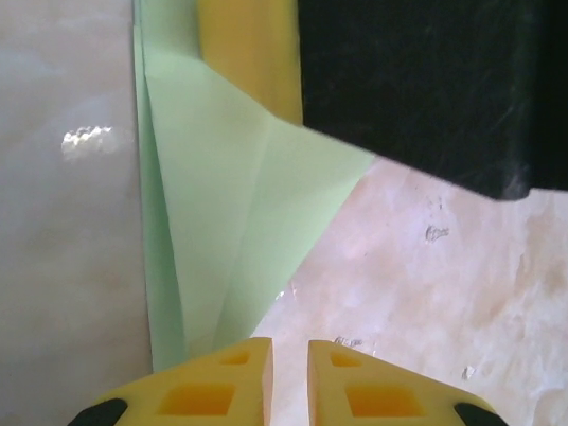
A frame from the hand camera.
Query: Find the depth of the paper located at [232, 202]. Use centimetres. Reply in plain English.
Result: The camera is separated from the paper located at [232, 202] by 10.2 cm.
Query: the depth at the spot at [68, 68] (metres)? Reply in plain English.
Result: The depth of the spot at [68, 68] is 0.078 m.
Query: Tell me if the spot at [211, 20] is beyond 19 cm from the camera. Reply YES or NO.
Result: NO
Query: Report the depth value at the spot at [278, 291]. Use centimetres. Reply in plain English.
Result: In this image, the depth of the spot at [278, 291] is roughly 11.4 cm.
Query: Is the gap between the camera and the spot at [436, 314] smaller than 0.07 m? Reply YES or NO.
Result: NO
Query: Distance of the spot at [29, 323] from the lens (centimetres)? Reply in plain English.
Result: Measured from the camera, the spot at [29, 323] is 8.0 cm away.
